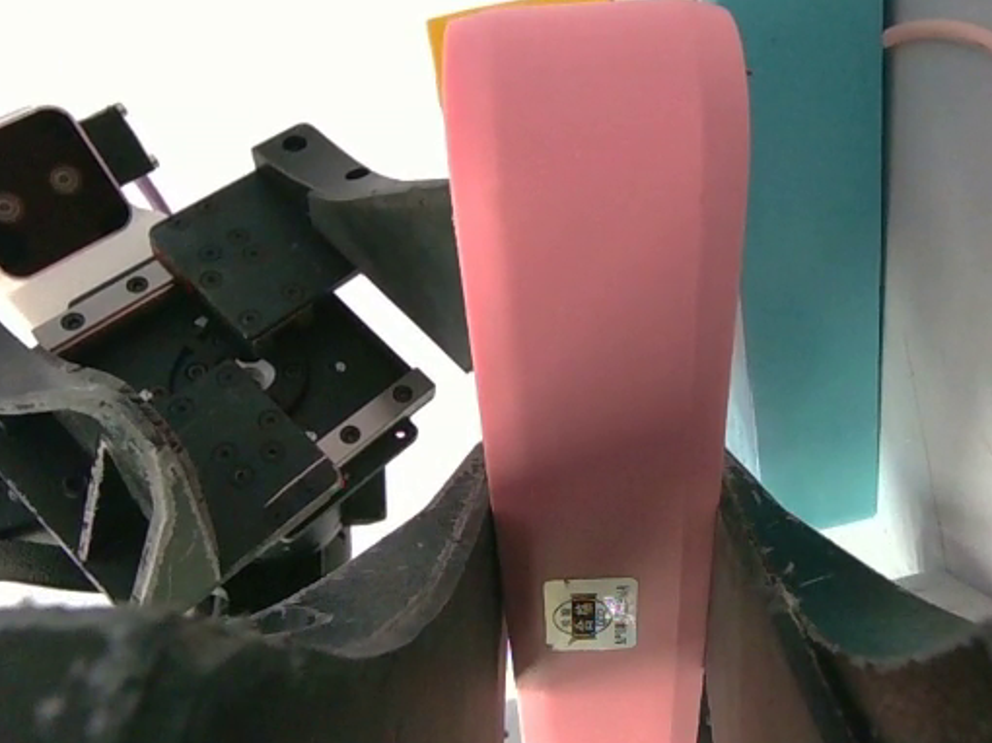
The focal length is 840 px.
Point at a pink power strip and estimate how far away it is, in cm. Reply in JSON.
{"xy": [598, 104], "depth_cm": 8.4}
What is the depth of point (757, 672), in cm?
8.5
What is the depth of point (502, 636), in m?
0.113
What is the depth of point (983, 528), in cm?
15.6
